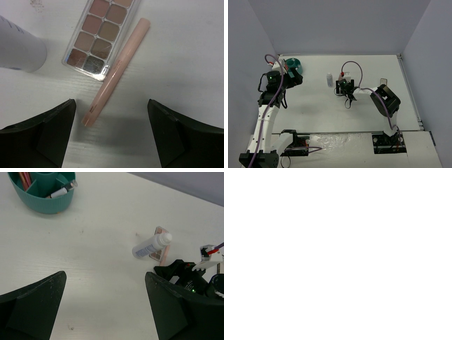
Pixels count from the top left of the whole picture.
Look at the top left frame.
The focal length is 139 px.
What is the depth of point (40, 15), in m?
0.163
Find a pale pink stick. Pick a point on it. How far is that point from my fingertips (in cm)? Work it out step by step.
Where the fingertips would meet: pixel (110, 102), depth ≈ 14.9 cm
Pale pink stick: pixel (117, 70), depth ≈ 14.8 cm
Forward = object depth - fingertip depth = 14.8 - 14.9 = -0.1 cm
Right of the fingertips ≈ 0.7 cm
Down from the fingertips ≈ -3.5 cm
Straight-line distance = √(forward² + right² + down²) = √((-0.1)² + 0.7² + (-3.5)²) = 3.6 cm
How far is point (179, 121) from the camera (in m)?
0.085
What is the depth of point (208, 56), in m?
0.146
